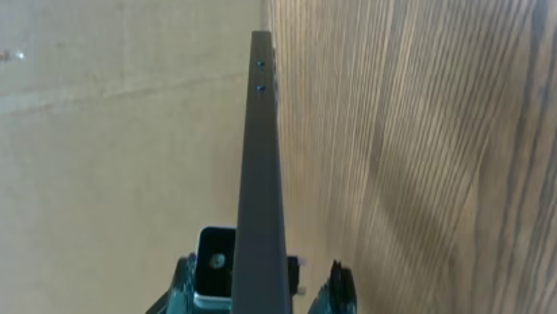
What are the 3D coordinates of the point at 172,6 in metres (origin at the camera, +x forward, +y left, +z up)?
(0.393, 0.093, 0.132)

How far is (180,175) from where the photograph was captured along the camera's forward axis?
46.9 centimetres

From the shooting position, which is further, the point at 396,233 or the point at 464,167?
the point at 396,233

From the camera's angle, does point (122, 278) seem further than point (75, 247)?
Yes

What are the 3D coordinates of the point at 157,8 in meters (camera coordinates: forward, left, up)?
(0.386, 0.104, 0.127)

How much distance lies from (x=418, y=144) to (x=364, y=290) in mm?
173

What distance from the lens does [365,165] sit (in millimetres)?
376

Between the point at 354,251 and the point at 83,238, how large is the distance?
0.269m

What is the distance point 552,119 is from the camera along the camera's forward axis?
0.246 m

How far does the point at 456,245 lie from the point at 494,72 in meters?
0.127

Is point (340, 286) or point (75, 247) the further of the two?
point (75, 247)

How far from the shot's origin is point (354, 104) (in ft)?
1.209

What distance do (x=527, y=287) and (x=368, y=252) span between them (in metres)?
0.145

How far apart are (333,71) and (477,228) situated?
0.171m

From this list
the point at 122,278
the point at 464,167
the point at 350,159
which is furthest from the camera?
the point at 122,278

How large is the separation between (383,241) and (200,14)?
0.264 m

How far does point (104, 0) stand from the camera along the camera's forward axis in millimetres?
358

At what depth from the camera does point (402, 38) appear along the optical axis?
31.4 centimetres

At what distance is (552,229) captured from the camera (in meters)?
0.260

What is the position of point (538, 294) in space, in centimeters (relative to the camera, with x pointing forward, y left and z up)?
(27.7, -16.7, -8.8)

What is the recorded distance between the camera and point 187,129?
17.80 inches

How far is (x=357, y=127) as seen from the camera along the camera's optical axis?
372 mm

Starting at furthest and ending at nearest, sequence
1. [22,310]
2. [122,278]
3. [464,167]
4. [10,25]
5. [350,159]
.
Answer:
[122,278]
[22,310]
[350,159]
[10,25]
[464,167]
